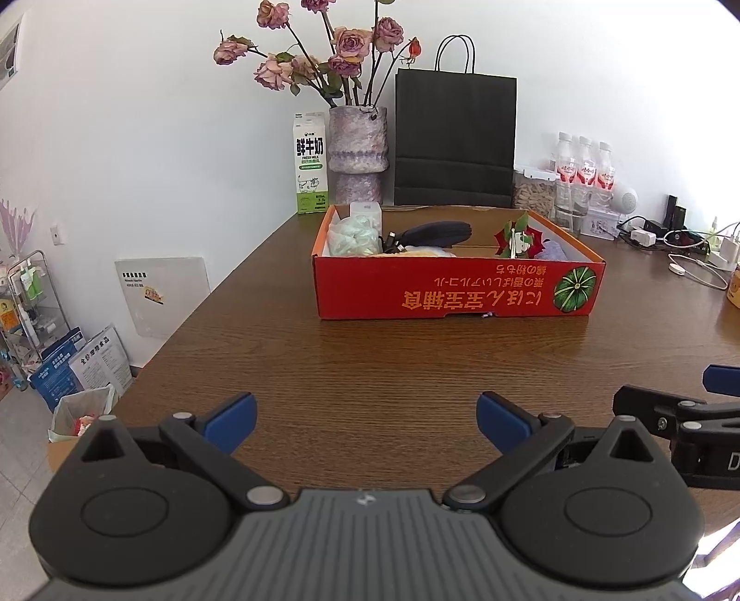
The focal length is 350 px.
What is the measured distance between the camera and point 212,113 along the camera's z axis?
75.6cm

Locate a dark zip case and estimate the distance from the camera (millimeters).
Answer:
[435,232], 405 millimeters

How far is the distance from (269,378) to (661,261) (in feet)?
2.648

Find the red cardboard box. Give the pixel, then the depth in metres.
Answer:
[458,289], 0.342 metres

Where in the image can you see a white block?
[368, 210]

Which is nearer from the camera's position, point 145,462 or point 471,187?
point 145,462

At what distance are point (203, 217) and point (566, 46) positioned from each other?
1.106 meters

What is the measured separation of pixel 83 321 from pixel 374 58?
1.586 meters

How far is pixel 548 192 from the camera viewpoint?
665 millimetres

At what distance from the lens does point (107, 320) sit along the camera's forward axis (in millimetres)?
1177

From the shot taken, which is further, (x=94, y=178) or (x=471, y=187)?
(x=94, y=178)

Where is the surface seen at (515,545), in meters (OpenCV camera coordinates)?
(0.024, 0.038, 0.043)

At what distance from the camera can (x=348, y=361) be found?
1.008 feet

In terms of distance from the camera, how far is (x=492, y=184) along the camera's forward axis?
0.674 m

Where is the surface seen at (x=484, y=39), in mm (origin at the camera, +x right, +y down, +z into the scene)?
(277, -636, 597)

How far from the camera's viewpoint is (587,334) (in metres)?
0.330

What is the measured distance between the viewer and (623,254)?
1.869ft

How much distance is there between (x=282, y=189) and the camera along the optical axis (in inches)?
33.54

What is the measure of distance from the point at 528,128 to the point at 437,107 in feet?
0.847

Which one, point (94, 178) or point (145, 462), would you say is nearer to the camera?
point (145, 462)
